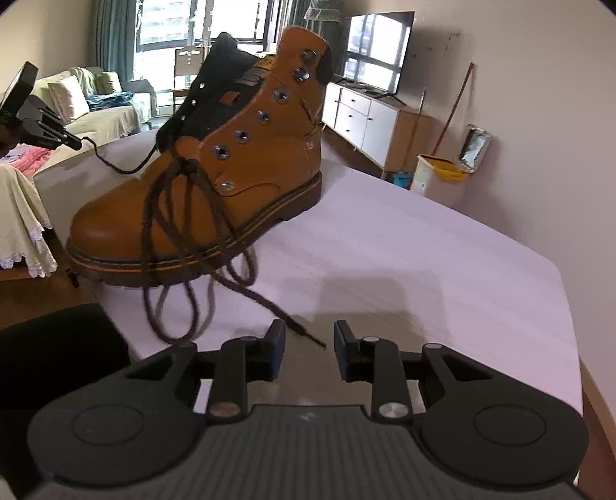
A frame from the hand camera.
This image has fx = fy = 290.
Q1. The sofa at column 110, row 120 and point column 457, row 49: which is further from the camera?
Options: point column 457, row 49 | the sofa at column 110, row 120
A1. the sofa at column 110, row 120

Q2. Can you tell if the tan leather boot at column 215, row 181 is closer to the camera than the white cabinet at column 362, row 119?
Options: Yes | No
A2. Yes

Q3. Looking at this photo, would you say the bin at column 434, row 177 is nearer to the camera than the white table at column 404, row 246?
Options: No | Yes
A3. No

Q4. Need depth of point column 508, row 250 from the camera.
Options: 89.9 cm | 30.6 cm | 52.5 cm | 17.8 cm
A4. 30.6 cm

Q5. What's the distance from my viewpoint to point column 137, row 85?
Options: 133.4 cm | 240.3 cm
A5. 240.3 cm

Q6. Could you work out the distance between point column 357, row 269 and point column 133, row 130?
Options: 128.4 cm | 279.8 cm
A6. 279.8 cm

